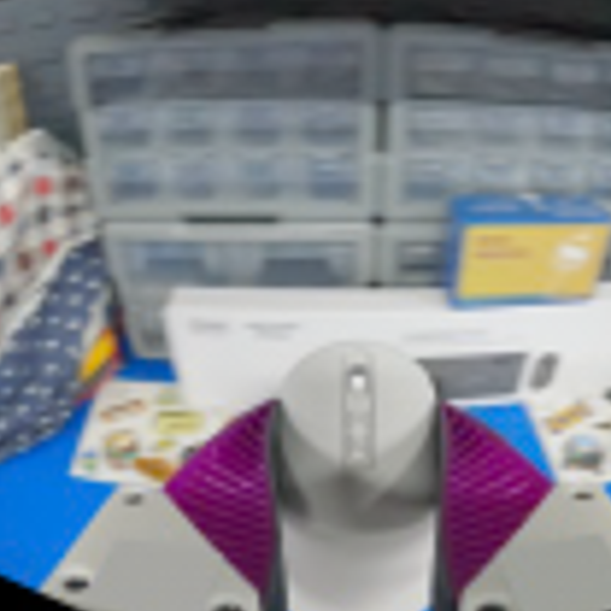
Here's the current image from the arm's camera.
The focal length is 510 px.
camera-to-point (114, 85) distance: 0.42m
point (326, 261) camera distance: 0.51m
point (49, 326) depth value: 0.50m
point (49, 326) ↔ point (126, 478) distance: 0.17m
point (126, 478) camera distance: 0.48m
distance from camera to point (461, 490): 0.11m
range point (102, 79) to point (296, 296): 0.28m
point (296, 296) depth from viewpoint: 0.50m
